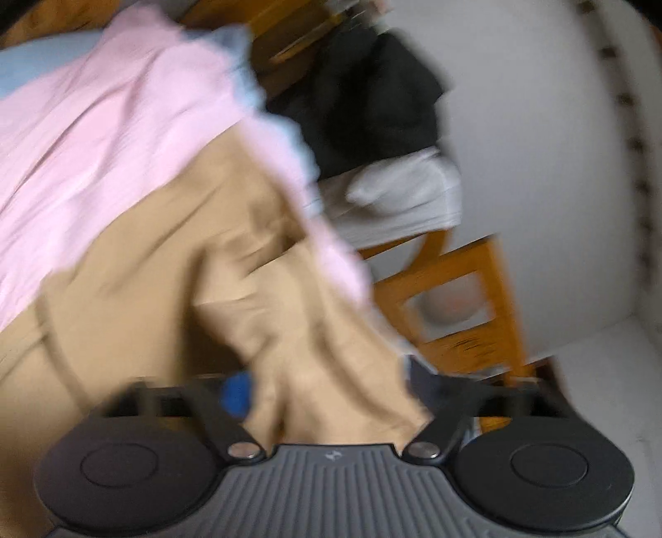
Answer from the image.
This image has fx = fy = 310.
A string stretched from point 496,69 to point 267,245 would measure 81.6 inches.
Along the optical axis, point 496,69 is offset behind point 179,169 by 47.4 inches.
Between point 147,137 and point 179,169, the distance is 1.6 inches.
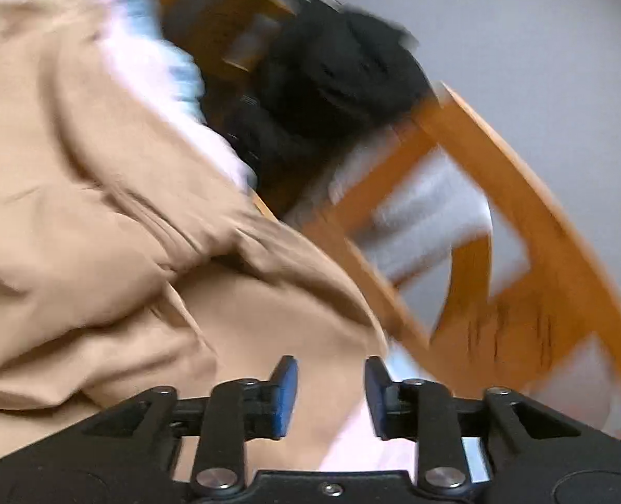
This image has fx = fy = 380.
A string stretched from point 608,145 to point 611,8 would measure 34.3 inches.
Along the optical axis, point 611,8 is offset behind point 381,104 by 25.7 inches.
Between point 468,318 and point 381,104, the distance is 18.5 inches.
